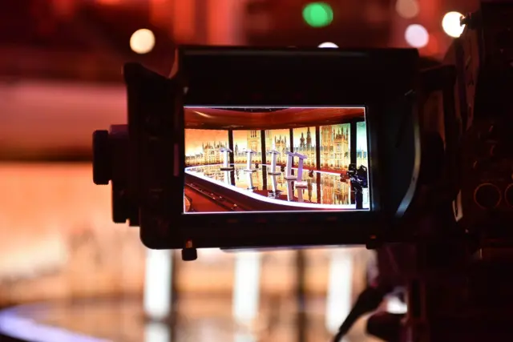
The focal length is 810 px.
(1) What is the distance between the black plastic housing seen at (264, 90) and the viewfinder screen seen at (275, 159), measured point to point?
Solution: Roughly 6cm in a straight line.
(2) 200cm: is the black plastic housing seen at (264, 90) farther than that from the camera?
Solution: No.
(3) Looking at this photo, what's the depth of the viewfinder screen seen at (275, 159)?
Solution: 69cm, roughly.
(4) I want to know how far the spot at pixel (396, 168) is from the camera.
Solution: Roughly 69cm from the viewpoint.
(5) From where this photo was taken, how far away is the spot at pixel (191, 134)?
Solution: 67cm or so.
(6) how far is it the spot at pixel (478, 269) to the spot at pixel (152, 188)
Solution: roughly 27cm
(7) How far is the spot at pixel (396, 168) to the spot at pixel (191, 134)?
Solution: Best guess: 18cm.
